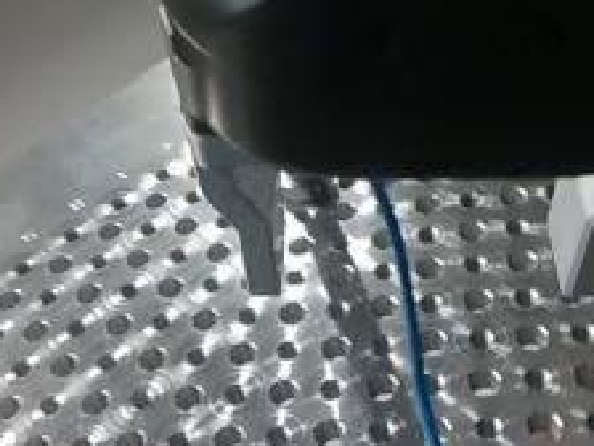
How far is the surface at (165,415) from where the picture was taken? Answer in millimetres. A rough figure will do. Answer in JSON. -> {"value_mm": 232}
Let me know the depth of the surface at (88,362). Answer in millimetres. A rough figure will do. Answer in JSON. -> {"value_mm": 252}
How distant is the surface at (51,80) from the surface at (165,415)? Answer in millimetres. A rough figure will do. Answer in JSON. -> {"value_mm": 1617}
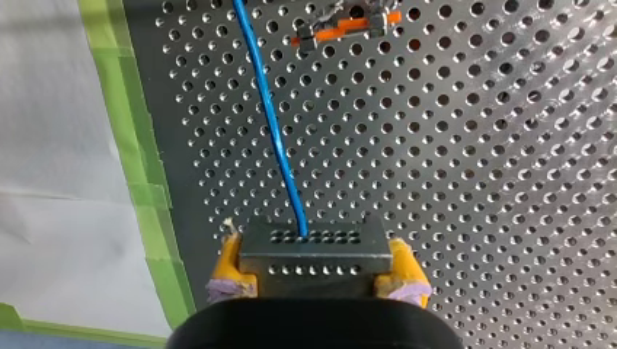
How far is the surface at (169,247) from where the picture was taken? Answer in millimetres. A rough figure will do. Answer in JSON. -> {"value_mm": 453}
Let me know the depth of the surface at (416,51). Answer in millimetres. A rough figure will do. Answer in JSON. -> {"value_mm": 304}
How distant is the surface at (399,25) from the surface at (411,19)? Answer in millimetres. A rough figure will do. Answer in JSON. -> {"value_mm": 8}
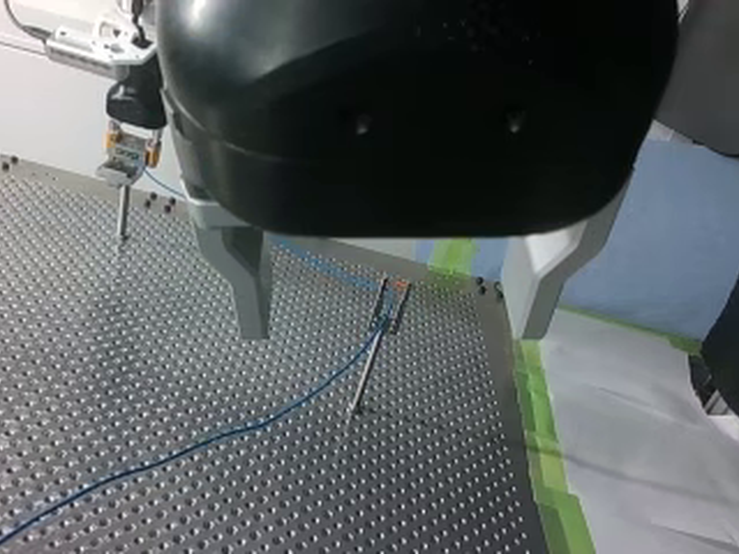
How far is the surface at (645,241) from where the picture was taken? Answer in millimetres. A rough figure will do. Answer in JSON. -> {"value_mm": 1342}
Let me know the depth of the surface at (696,391). Answer in millimetres. A rough figure will do. Answer in JSON. -> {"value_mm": 1077}
How distant is the surface at (118,488) from the surface at (620,287)? Answer in millimetres. A rough figure will do. Answer in JSON. -> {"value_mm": 970}
